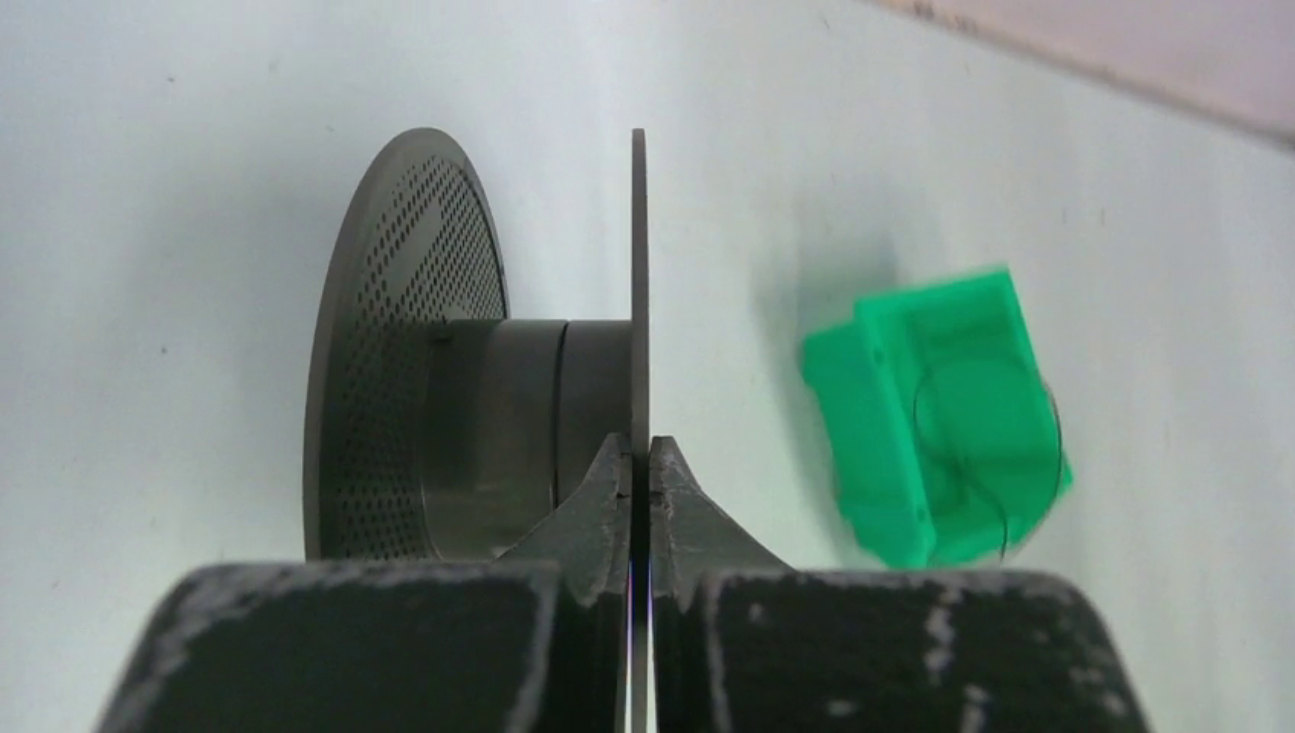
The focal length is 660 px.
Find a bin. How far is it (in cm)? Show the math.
Pixel: (886, 414)
Endpoints: (831, 453), (1049, 394)
Size in pixels = sqrt((1049 - 831)**2 + (453 - 394)**2) = 226 px
True size ~ 13.6 cm
Distance from the camera = focal length * true size / size in pixels = 660 * 13.6 / 226 = 39.7 cm
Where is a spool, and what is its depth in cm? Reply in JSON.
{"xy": [405, 351], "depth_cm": 17.9}
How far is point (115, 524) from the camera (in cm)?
30.3
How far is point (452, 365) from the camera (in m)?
0.193
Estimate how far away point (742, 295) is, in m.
0.432
